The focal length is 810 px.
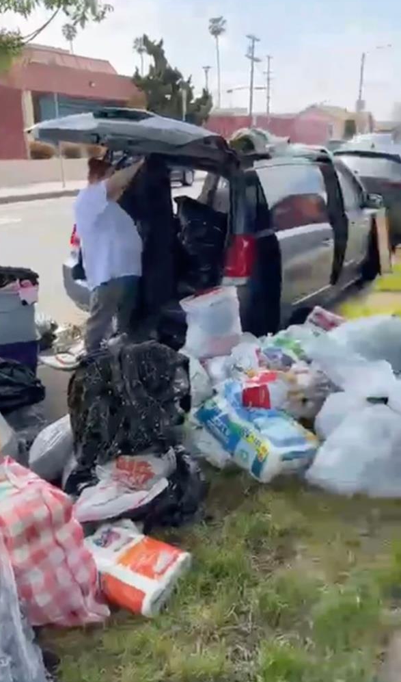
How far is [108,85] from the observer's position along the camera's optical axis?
141ft

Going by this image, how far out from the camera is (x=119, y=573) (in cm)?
286

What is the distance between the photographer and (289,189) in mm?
5947

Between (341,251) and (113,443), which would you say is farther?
(341,251)

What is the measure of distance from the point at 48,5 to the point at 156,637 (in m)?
3.87

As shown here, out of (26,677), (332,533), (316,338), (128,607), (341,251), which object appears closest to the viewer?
(26,677)

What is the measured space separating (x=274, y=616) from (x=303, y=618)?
0.10 m

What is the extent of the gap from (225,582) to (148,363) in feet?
3.43

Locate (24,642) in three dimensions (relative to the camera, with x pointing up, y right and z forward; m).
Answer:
(-0.87, -0.51, 2.32)

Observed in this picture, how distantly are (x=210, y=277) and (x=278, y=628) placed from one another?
9.98 feet

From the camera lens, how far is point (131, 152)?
208 inches

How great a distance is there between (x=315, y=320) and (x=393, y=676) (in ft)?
10.1

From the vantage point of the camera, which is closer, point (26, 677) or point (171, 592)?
point (26, 677)

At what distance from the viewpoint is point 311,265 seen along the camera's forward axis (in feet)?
20.3

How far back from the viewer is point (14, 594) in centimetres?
239

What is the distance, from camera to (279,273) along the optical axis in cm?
548

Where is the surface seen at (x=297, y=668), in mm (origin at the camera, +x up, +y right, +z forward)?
(-1003, 297, 2471)

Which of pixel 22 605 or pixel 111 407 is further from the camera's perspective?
pixel 111 407

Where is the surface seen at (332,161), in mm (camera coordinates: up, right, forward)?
(1614, 1189, 7255)

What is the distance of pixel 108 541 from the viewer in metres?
3.05

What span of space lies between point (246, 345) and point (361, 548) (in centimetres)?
170

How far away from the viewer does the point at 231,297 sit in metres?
4.94

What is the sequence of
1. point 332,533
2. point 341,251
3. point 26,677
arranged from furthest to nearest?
point 341,251
point 332,533
point 26,677
